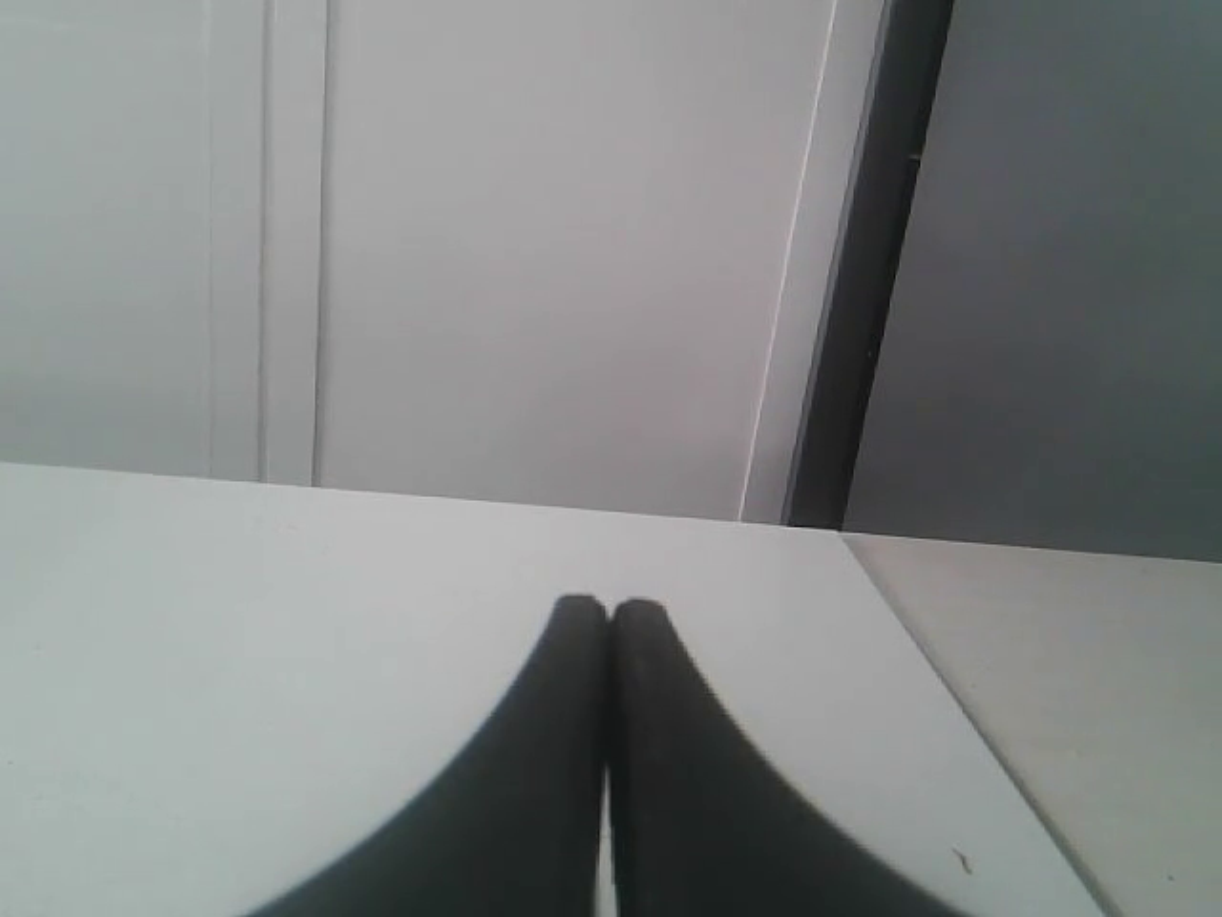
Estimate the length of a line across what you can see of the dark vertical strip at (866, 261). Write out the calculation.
Actual size ≈ 6.1 cm
Endpoints: (841, 256), (896, 267)
Apparent size = √((896 - 841)² + (267 - 256)²) = 56 px
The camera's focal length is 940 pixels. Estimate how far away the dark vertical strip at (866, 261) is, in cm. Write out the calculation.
Distance from the camera = focal length × actual size / apparent size = 940 × 6.1 / 56 = 102.4 cm
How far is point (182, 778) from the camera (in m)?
0.412
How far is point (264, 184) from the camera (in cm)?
100.3
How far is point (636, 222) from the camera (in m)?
1.043
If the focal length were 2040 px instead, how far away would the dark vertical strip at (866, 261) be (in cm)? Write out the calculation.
Distance from the camera = focal length × actual size / apparent size = 2040 × 6.1 / 56 = 222.2 cm
